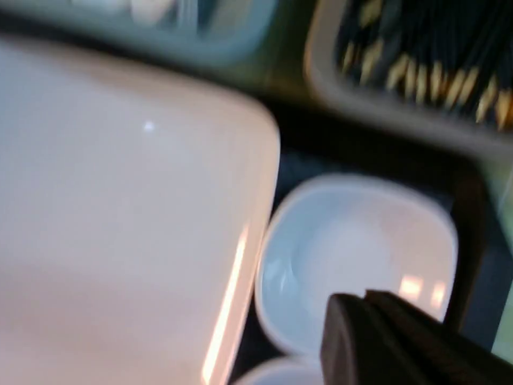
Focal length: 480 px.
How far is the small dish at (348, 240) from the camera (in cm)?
29.6
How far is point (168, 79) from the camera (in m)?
0.311
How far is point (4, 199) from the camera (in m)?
0.314
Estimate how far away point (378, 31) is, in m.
0.316
